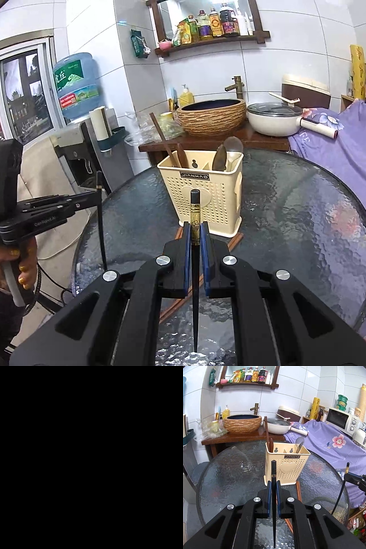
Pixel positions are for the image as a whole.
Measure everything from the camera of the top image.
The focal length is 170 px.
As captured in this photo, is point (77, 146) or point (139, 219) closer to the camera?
point (139, 219)

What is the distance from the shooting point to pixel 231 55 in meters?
0.86

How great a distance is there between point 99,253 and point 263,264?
14.15 inches

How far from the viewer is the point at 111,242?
0.38 metres

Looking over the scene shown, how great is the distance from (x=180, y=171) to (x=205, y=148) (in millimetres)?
549

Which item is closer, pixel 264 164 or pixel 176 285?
pixel 176 285

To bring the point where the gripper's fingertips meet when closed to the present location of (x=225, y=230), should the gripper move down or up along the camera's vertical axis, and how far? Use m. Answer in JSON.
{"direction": "down", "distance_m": 0.058}

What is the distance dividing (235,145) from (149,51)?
3.101 ft

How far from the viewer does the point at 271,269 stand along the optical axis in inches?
9.60

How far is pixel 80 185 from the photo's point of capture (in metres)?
1.06

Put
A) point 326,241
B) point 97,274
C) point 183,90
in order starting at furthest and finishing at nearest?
1. point 183,90
2. point 97,274
3. point 326,241

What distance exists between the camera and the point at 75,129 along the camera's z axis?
0.75 metres

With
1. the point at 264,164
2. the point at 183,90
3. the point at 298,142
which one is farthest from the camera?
the point at 183,90

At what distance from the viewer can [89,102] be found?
80.4 centimetres

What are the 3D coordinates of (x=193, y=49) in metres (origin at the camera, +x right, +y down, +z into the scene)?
(0.053, -0.896, 0.915)

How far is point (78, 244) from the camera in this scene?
393mm

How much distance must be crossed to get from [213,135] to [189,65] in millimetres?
606

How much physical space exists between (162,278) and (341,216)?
427 mm

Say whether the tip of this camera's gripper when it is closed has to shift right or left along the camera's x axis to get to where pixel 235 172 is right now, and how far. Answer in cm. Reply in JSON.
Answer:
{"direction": "right", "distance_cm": 6.6}

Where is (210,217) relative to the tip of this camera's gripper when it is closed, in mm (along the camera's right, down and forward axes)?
(42, 31, 194)

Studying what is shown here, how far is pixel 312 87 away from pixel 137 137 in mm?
1015

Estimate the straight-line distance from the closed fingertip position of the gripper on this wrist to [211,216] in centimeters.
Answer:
19.7

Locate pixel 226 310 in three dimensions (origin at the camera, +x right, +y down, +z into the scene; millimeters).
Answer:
(63, 196, 208)

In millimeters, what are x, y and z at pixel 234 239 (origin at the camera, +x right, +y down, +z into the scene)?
(100, 111, 315)

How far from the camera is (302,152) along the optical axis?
590 millimetres

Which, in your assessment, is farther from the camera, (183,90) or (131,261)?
(183,90)

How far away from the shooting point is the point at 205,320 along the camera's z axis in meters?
0.20
